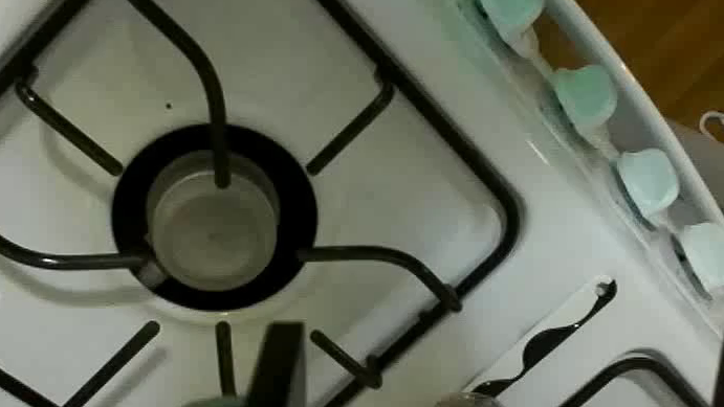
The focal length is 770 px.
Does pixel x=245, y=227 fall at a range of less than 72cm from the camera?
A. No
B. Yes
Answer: B. Yes
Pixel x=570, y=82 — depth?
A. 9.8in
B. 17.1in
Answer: B. 17.1in
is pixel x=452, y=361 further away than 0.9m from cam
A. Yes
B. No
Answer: B. No
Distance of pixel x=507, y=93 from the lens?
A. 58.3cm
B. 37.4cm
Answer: B. 37.4cm
